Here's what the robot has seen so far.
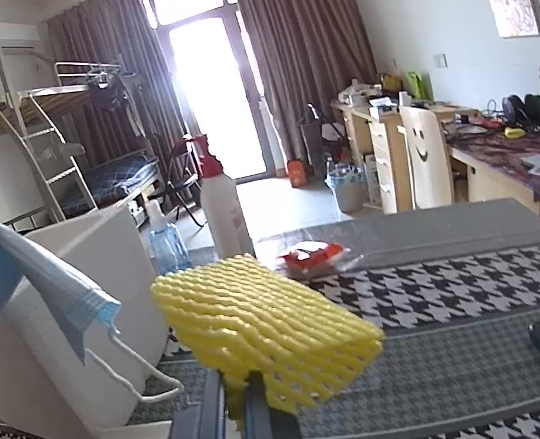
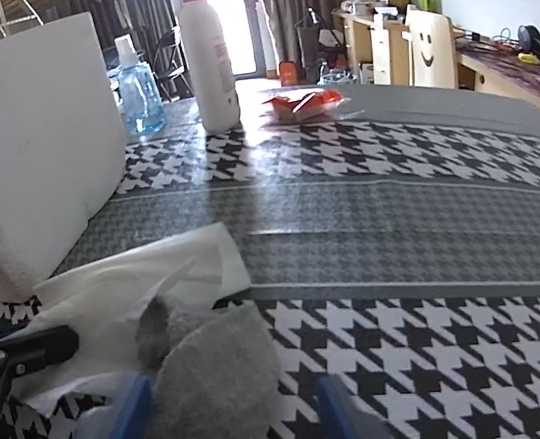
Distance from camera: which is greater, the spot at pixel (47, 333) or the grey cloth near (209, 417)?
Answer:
spot at pixel (47, 333)
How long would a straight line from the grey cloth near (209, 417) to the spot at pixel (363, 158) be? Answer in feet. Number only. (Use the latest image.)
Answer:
0.8
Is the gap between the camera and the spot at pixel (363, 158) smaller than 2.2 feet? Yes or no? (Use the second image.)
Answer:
Yes.
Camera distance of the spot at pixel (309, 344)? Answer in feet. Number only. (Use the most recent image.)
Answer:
0.5
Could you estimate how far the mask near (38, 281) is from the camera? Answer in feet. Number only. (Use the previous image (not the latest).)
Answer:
0.5
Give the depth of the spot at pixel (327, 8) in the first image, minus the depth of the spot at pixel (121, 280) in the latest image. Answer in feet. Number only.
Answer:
10.4
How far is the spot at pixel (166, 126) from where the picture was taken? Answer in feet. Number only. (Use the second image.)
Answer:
1.4
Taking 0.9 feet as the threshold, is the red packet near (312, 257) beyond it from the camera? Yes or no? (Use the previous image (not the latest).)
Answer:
Yes.
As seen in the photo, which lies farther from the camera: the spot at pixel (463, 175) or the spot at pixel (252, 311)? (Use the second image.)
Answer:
spot at pixel (463, 175)
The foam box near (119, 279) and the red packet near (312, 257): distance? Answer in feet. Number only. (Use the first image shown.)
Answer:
0.8
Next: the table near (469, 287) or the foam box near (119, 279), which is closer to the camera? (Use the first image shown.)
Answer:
foam box
